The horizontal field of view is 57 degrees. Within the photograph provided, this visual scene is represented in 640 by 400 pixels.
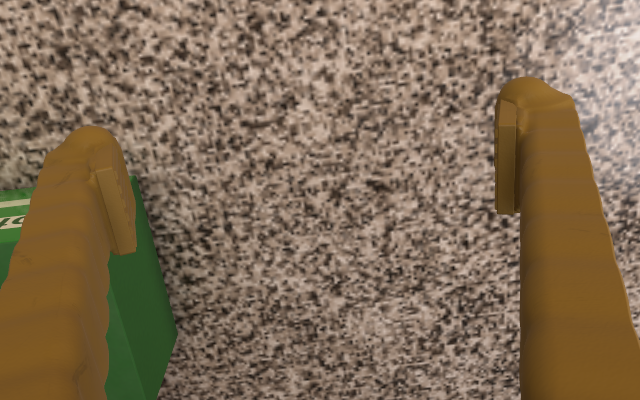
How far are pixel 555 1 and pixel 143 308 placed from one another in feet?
1.593

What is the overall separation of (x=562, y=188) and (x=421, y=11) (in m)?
0.437

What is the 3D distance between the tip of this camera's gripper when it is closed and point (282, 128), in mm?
361

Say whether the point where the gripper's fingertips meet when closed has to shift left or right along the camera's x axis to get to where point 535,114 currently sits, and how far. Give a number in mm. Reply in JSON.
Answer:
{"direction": "right", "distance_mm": 76}

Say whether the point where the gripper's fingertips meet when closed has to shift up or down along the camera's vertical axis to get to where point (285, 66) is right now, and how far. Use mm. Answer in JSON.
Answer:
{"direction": "up", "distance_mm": 108}

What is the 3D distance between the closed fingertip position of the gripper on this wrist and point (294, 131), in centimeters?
36.1

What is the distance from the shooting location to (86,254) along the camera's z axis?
14.9cm

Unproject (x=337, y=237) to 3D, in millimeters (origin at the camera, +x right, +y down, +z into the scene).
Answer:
(19, 40, 639)

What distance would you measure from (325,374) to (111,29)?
1.475 feet

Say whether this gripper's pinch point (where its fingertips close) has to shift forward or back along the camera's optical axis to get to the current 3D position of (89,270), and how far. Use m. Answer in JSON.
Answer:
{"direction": "back", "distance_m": 0.085}

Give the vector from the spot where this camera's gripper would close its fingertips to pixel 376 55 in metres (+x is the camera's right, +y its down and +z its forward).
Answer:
(0.058, -0.117, 0.328)

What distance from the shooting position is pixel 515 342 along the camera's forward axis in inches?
27.50

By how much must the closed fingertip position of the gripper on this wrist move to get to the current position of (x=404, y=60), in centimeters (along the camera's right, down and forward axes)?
(8.4, -11.3, 33.0)

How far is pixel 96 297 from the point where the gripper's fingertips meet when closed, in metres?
0.107

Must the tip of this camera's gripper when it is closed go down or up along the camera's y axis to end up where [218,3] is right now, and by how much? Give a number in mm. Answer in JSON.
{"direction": "up", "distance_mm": 160}

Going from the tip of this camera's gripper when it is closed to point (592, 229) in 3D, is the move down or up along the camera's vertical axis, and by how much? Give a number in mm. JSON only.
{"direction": "down", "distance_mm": 26}

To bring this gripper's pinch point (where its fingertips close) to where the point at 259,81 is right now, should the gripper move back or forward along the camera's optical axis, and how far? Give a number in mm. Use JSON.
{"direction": "forward", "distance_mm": 336}

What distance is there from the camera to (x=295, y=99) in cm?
57.7

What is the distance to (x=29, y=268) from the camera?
14.0 cm

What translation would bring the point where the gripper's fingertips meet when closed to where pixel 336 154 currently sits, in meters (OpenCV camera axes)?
(0.021, -0.027, 0.367)
